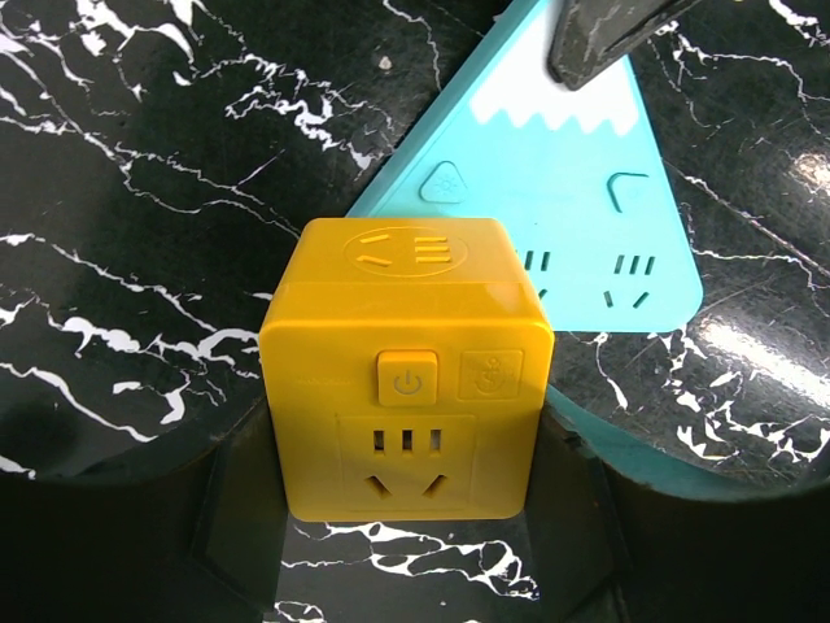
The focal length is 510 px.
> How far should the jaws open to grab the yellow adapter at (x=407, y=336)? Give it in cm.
Roughly 5.7cm
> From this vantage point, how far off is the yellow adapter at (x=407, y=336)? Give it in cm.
Roughly 9.7cm
